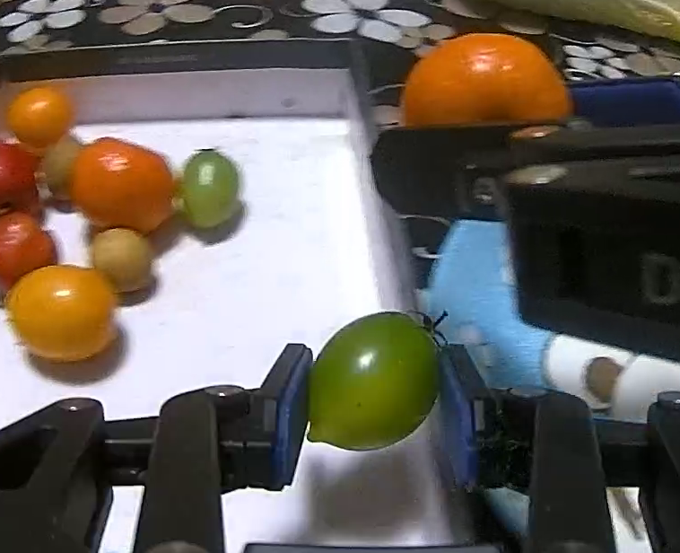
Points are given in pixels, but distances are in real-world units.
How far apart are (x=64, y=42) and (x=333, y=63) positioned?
0.581 feet

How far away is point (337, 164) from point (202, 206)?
0.074 metres

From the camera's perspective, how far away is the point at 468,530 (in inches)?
6.27

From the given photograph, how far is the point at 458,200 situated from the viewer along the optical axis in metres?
0.121

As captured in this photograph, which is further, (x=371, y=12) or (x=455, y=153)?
(x=371, y=12)

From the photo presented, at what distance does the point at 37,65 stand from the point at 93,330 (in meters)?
0.149

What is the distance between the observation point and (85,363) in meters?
0.221

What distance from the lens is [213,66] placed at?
0.294 meters

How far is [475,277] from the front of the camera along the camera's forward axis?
234mm

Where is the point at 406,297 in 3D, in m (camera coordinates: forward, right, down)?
(0.212, 0.021, 0.007)

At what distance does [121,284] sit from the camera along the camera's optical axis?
9.06 inches

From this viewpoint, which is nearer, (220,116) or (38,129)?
(38,129)

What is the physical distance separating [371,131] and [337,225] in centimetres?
4.1

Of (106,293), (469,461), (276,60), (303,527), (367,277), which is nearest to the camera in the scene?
(469,461)

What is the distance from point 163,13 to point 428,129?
1.050 feet

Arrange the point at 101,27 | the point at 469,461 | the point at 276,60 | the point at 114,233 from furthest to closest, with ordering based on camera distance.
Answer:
1. the point at 101,27
2. the point at 276,60
3. the point at 114,233
4. the point at 469,461

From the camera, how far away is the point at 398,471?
20.5cm

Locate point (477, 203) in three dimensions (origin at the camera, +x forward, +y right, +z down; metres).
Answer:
(0.116, 0.024, -0.013)

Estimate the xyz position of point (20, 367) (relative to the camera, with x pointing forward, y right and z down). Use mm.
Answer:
(217, -113, 34)

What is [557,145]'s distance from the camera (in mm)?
86

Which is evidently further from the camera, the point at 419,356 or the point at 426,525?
the point at 426,525

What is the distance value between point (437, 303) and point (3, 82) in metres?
0.224

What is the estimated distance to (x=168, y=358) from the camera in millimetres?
226
